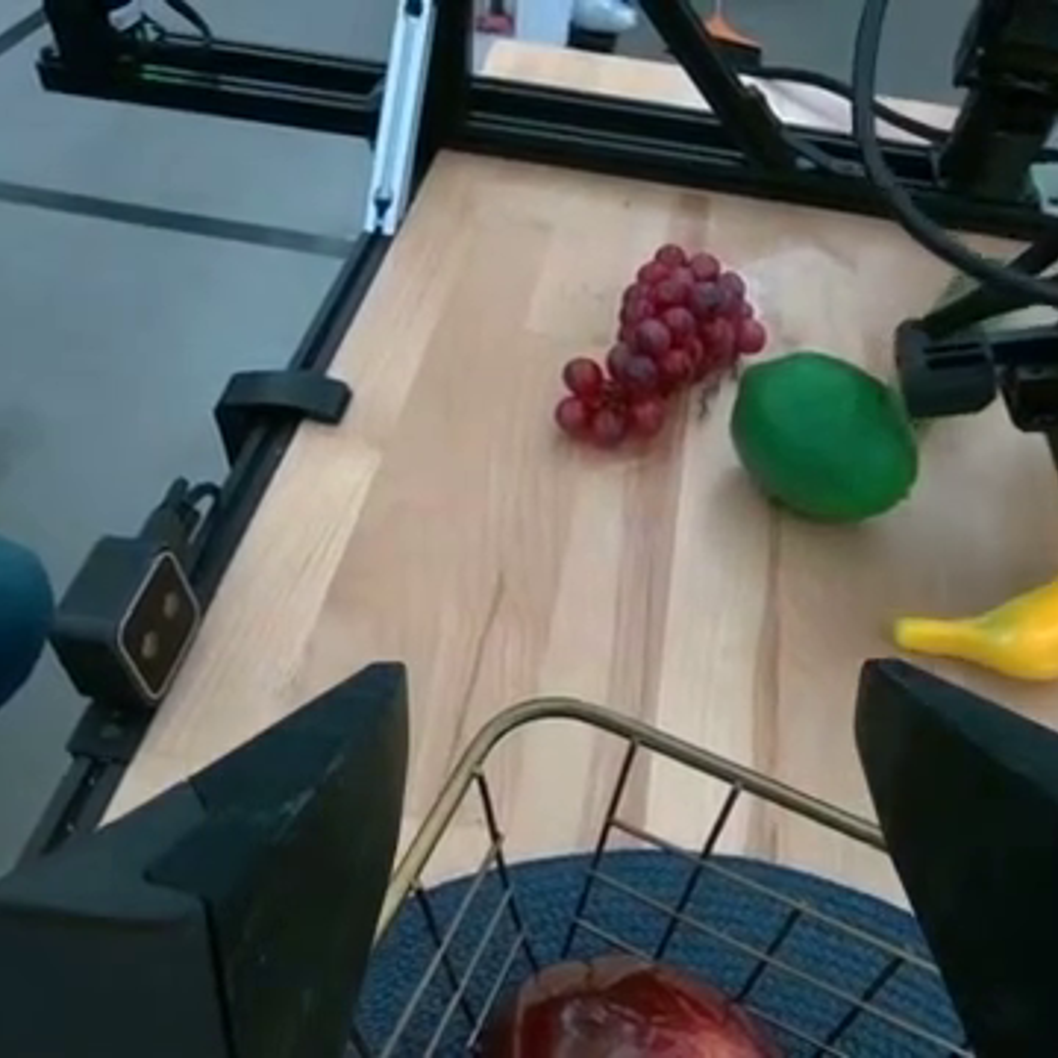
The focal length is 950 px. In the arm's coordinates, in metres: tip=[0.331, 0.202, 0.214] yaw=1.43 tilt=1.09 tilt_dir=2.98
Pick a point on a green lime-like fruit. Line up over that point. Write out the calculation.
Green lime-like fruit: at (818, 421)
Going straight down, the gripper lands: below the image
Gap right in the image ≈ 0.115 m
Gap up in the image ≈ 0.246 m
Image right, in the arm's axes = (cos(yaw), sin(yaw)) = (cos(1.43), sin(1.43)) = (0.140, 0.990)
Image up, in the arm's axes = (-sin(yaw), cos(yaw)) = (-0.990, 0.140)
Move = gap right × image right + gap up × image up = 0.115 × (0.140, 0.990) + 0.246 × (-0.990, 0.140) = (-0.227, 0.148) m
New position = tip + move = (0.331, 0.202) + (-0.227, 0.148) = (0.104, 0.350) m
Distance to move = √((-0.227)² + 0.148²) = 0.271 m
Lined up before the move (within 0.02 m)? 0.271 ≥ 0.02, so no
